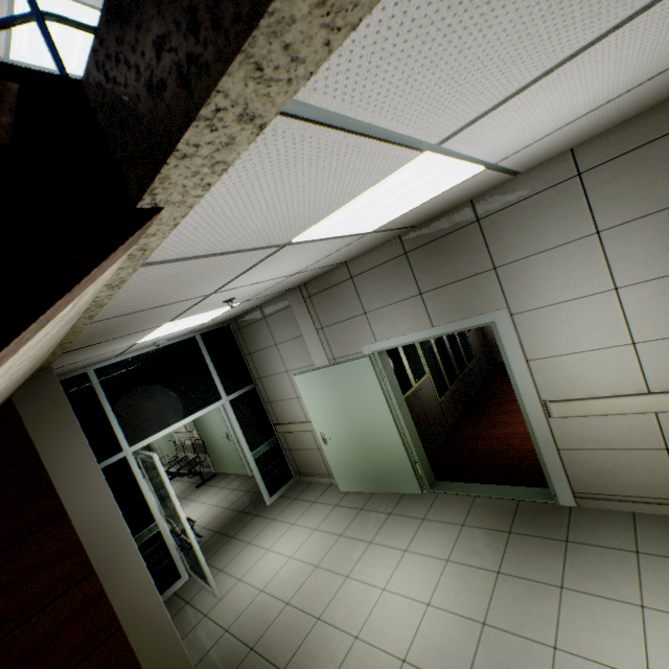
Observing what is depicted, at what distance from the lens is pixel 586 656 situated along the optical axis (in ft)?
7.42

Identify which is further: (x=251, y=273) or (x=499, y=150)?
(x=251, y=273)

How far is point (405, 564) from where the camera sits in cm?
356

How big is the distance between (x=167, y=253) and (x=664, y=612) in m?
3.89

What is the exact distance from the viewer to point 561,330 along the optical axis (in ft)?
10.1

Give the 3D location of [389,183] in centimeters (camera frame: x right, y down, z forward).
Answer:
(27, -75, 167)

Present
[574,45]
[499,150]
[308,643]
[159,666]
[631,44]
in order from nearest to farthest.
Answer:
[574,45], [631,44], [499,150], [159,666], [308,643]

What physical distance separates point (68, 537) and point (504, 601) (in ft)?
11.6

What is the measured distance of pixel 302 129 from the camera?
889 millimetres

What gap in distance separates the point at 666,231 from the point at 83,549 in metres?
5.03

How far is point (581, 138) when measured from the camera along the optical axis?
7.91 ft

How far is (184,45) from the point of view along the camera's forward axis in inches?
20.9

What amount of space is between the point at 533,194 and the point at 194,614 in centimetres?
583

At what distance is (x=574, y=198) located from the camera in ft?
8.99

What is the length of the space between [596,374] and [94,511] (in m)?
4.41

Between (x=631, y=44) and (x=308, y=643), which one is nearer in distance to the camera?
(x=631, y=44)

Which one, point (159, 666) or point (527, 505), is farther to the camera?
point (527, 505)

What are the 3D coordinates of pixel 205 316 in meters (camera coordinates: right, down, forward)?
(-1.56, -0.22, 4.05)

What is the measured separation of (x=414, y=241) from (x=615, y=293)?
183 cm

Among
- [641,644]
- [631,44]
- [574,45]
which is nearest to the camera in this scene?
[574,45]

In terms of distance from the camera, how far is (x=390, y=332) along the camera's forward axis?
13.8 feet

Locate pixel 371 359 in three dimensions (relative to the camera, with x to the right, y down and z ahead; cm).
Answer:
(49, 33, 444)

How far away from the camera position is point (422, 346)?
5.82 meters
